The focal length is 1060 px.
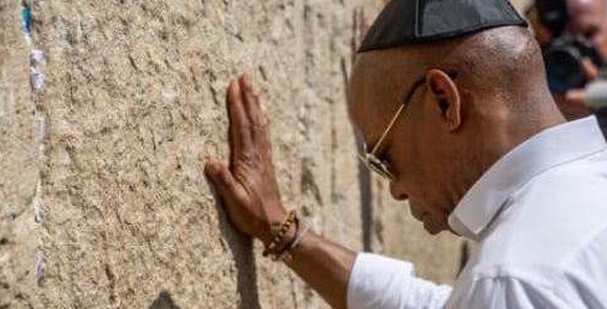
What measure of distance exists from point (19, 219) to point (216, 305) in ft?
2.12

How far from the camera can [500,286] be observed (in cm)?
150

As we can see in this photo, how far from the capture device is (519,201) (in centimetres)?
167

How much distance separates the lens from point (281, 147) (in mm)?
2375

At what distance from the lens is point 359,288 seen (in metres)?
2.34

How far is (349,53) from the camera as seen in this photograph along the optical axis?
2.75 m

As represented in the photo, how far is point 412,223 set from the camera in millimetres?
3091

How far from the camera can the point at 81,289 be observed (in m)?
1.76

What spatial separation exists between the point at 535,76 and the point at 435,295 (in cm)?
75

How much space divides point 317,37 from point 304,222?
19.6 inches

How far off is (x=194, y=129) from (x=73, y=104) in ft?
1.23

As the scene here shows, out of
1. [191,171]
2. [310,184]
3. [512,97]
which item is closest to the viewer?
[512,97]

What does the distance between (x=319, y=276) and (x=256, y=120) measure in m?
0.39

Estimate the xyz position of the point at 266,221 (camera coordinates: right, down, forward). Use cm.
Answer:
(-8, 14, 222)

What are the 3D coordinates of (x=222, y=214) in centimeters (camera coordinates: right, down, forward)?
(-17, 12, 219)

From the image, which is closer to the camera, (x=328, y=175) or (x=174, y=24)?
(x=174, y=24)

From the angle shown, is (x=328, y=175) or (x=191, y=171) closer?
(x=191, y=171)

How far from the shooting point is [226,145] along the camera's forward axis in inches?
86.2

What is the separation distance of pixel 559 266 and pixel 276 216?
2.82 feet

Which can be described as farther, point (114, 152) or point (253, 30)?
point (253, 30)

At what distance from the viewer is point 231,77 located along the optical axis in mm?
2190

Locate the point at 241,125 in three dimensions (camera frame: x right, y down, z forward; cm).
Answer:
(-13, -6, 219)

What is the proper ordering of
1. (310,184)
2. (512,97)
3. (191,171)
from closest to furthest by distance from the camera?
(512,97), (191,171), (310,184)
